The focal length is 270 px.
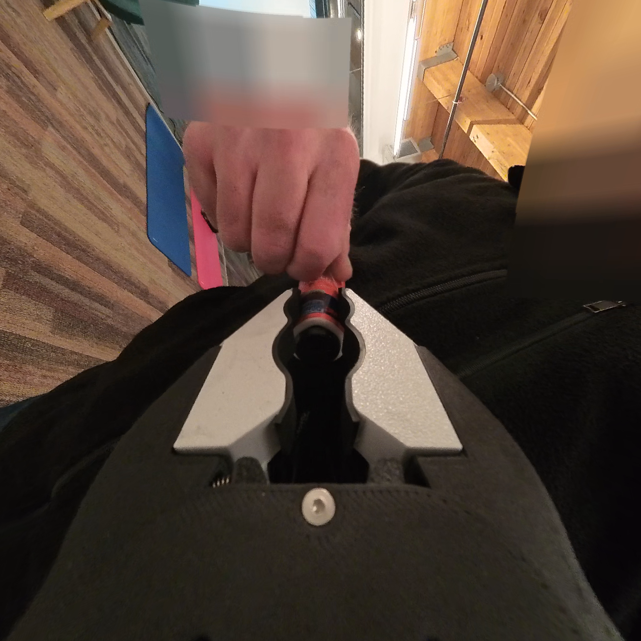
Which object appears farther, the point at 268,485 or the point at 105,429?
the point at 105,429

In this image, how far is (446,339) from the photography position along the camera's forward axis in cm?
19.5

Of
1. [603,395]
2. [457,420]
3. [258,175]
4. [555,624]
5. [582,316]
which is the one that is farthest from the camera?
[582,316]

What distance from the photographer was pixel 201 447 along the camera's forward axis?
2.48 inches

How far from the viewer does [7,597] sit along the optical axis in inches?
6.13

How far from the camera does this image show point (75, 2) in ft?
5.63

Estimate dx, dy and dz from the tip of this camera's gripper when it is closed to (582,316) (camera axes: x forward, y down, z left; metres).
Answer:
(0.024, 0.013, -0.170)

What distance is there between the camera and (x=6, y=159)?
3.920ft

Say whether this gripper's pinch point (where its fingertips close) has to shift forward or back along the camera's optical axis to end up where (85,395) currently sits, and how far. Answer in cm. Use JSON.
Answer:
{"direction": "forward", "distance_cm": 6.1}

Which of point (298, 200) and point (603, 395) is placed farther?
point (603, 395)

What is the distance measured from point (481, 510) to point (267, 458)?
0.05 m

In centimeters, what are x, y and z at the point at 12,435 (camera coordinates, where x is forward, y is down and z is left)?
(21.6, 9.3, 24.7)

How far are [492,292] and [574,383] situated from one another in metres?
0.07

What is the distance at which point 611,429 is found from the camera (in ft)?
0.48

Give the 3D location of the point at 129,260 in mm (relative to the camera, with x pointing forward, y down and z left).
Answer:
(1822, -406, 1295)

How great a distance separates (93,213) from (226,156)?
6.809ft

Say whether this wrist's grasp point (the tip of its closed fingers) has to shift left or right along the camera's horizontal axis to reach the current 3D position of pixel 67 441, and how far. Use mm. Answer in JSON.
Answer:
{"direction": "left", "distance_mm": 174}

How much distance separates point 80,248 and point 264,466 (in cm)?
192.3

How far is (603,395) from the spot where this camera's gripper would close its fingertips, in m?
0.17

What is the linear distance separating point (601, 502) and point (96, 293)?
192.1cm

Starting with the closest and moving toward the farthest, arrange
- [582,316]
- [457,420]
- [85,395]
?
[457,420] < [582,316] < [85,395]

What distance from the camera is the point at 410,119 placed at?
12.230ft

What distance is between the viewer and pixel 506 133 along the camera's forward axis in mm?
2524

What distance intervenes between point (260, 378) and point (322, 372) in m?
0.10

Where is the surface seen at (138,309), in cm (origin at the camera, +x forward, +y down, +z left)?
(175.6, -7.3, 118.9)

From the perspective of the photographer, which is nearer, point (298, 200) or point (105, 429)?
point (298, 200)

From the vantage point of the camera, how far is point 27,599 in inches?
6.06
